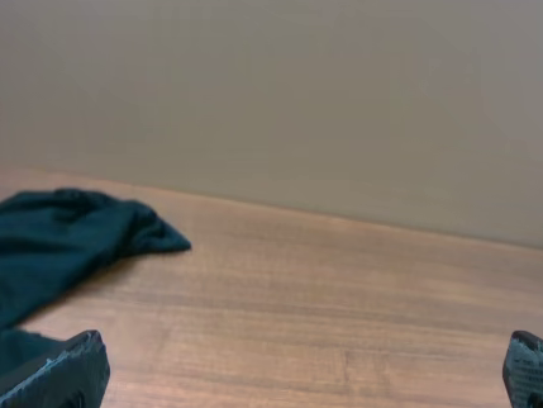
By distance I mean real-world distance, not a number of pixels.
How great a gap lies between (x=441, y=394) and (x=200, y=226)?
0.34 metres

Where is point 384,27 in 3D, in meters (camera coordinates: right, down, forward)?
(0.145, -0.226, 0.514)

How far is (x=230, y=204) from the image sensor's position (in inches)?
24.53

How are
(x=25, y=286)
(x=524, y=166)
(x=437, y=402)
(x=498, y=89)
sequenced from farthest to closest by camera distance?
(x=524, y=166), (x=498, y=89), (x=25, y=286), (x=437, y=402)

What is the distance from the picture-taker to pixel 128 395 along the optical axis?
31.5 cm

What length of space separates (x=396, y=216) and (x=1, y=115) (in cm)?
58.9

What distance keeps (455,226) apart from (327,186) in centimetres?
22.4

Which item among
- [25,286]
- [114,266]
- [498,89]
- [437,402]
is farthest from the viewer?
[498,89]

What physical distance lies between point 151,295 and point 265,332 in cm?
11.9

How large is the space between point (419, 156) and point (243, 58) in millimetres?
286

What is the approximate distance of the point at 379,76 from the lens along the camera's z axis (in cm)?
54.3

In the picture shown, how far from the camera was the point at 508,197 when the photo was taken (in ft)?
2.02

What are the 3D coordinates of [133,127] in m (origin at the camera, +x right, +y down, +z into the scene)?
(-0.191, -0.107, 0.597)

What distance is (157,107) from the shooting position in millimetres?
581

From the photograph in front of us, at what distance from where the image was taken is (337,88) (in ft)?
1.82

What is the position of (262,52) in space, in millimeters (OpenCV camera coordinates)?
(-10, -197, 539)

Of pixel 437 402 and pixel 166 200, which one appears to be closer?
pixel 437 402

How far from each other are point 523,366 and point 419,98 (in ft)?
1.72

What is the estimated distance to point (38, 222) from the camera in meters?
0.45

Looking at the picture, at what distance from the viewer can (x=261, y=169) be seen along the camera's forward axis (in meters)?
0.62

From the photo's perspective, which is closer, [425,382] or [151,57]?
[425,382]

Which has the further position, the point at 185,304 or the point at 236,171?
the point at 236,171

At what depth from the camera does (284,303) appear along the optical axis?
0.44 m
